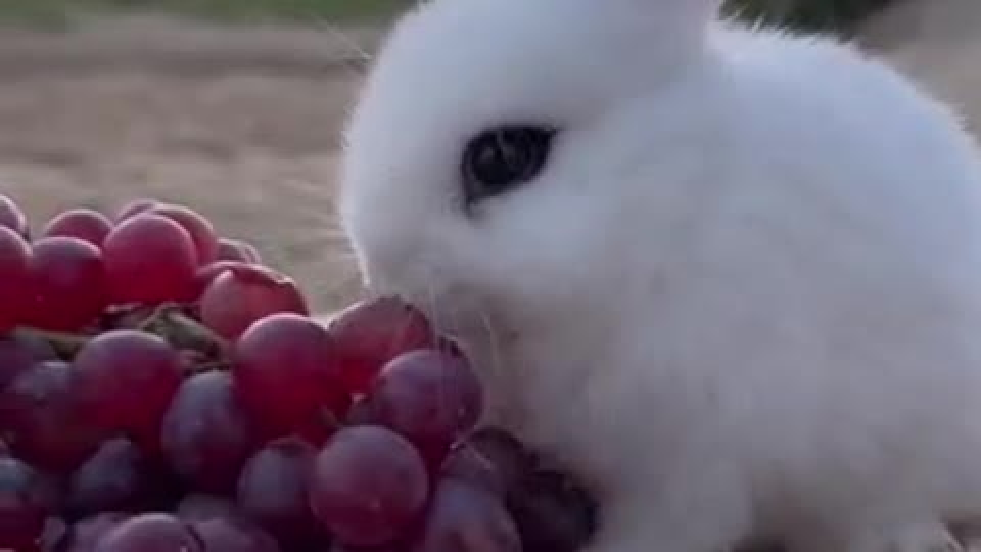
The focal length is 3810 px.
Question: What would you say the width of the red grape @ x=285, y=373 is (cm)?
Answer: It's about 2.1 centimeters across.

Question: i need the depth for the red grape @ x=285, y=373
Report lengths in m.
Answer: The camera is 0.669 meters from the red grape @ x=285, y=373.

